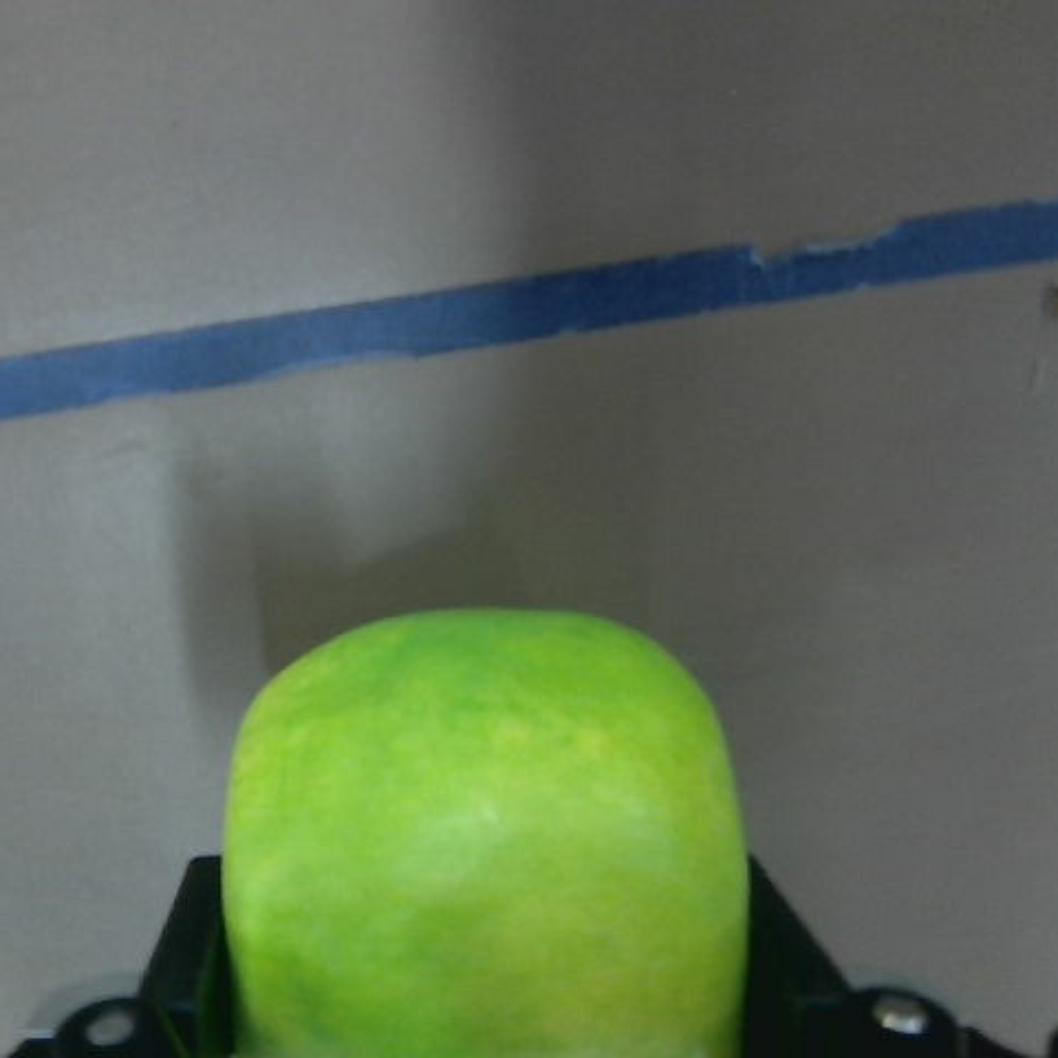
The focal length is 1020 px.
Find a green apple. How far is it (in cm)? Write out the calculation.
Pixel: (483, 849)
Edges: (225, 834), (741, 834)
Apparent size = 741 - 225 = 516 px
True size ~ 7.1 cm
Depth = focal length * true size / apparent size = 1020 * 7.1 / 516 = 14.0 cm
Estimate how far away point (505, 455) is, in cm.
17.2
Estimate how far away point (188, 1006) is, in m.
0.115
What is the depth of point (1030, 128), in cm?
15.7
